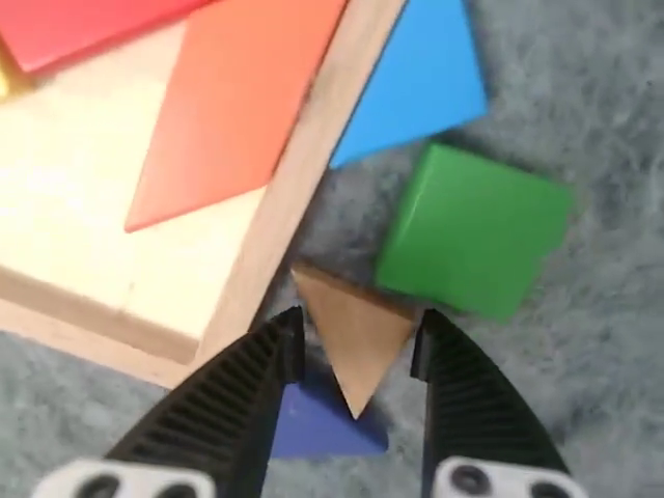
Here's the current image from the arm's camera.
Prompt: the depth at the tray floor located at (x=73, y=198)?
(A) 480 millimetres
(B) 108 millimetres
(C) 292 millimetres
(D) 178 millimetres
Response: (B)

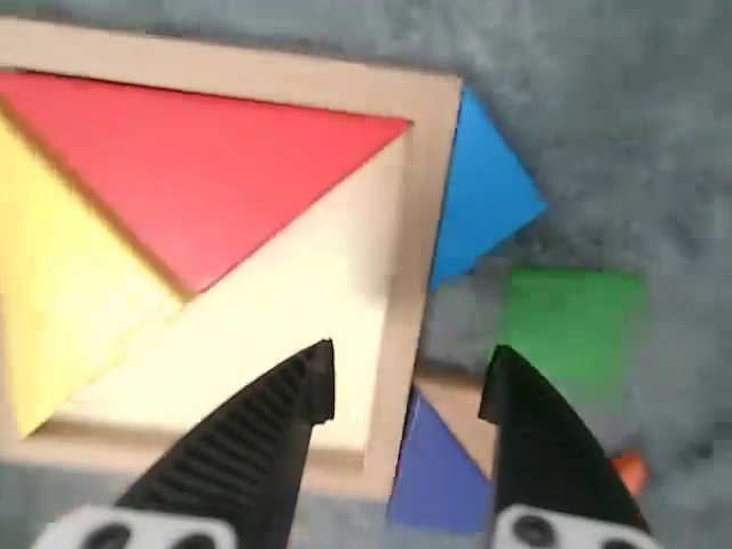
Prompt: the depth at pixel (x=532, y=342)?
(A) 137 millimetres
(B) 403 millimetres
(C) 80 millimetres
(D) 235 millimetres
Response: (A)

